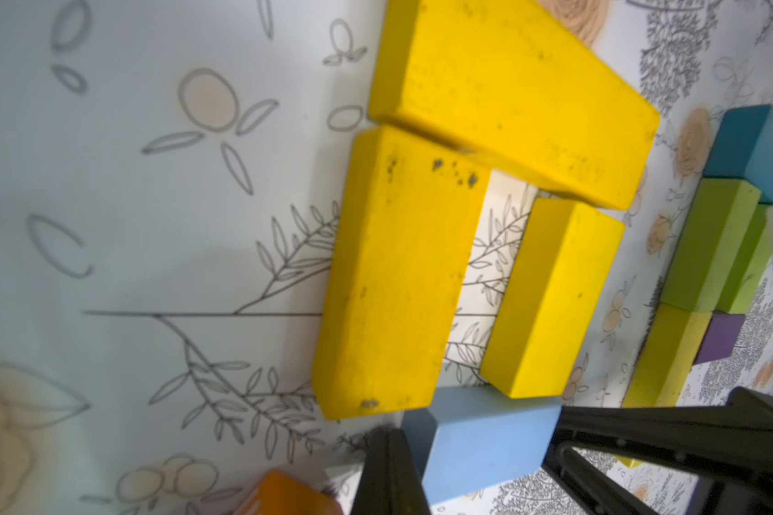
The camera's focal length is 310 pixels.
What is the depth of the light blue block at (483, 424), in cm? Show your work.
True size: about 3.3 cm
Edge pixels: (472, 387), (502, 482)
Size in pixels = sqrt((502 - 472)^2 + (482 - 387)^2) = 100 px
Distance = focal length * true size / size in pixels = 310 * 3.3 / 100 = 10.2 cm
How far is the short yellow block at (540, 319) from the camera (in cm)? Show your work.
True size: about 5.9 cm
Edge pixels: (511, 397), (584, 204)
Size in pixels = sqrt((584 - 511)^2 + (397 - 204)^2) = 206 px
Distance = focal length * true size / size in pixels = 310 * 5.9 / 206 = 8.9 cm
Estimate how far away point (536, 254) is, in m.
0.10
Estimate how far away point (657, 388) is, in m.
0.16
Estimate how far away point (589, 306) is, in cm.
10.4
